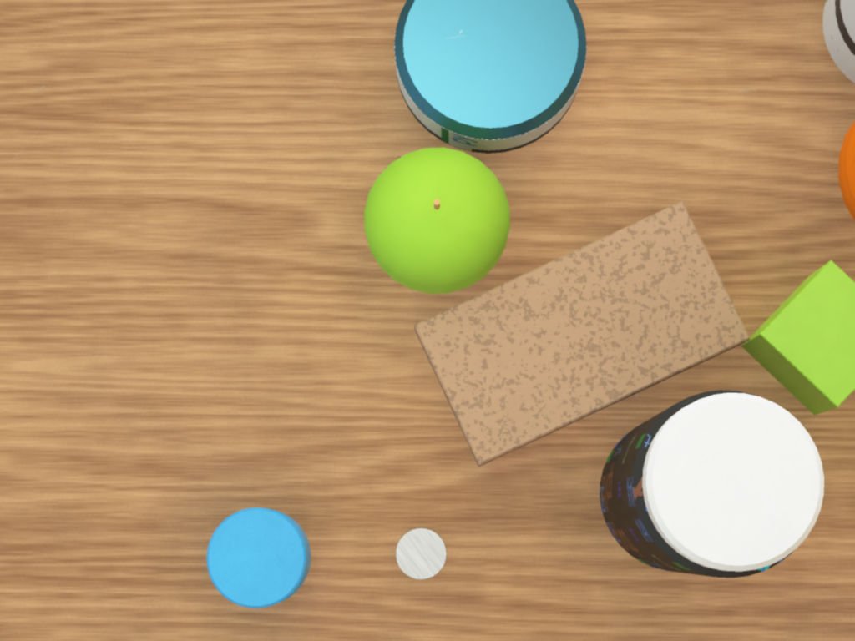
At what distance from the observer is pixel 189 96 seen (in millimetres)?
757

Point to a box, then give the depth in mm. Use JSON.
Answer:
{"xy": [580, 333], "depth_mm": 719}

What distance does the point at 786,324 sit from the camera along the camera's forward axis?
0.695 metres

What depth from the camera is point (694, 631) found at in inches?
28.45

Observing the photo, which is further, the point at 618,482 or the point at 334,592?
the point at 334,592

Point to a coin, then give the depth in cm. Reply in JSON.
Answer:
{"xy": [421, 553], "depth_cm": 72.6}

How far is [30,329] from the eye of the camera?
0.743 m

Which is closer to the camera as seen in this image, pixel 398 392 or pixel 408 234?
pixel 408 234

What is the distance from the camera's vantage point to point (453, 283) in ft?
2.311

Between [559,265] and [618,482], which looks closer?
[618,482]

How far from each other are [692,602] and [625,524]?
94 mm

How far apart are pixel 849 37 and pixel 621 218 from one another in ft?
0.415

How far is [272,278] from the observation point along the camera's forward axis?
2.445ft

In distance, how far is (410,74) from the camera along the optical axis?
2.366 ft

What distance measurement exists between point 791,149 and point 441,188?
0.566 ft

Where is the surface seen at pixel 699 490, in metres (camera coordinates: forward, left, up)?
(0.578, -0.095, -0.060)

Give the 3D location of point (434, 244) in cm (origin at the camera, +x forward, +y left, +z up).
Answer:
(69.0, -0.3, 3.2)

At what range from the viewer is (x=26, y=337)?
0.743 m

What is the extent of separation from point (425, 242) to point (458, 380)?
0.066m
